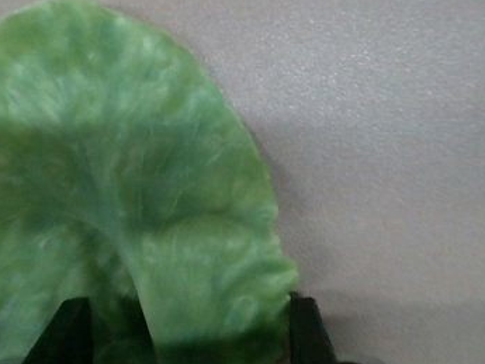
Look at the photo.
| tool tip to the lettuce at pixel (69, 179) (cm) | 5.7 |
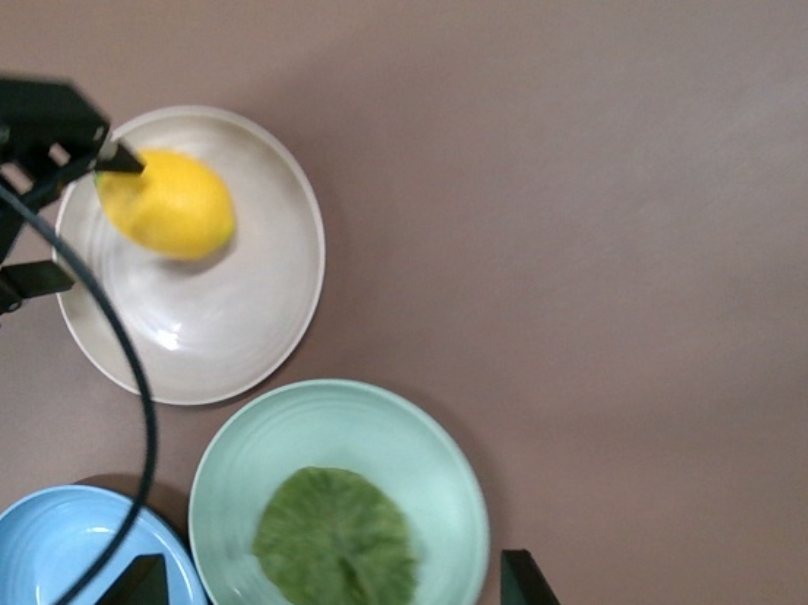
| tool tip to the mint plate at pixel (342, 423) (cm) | 20.9 |
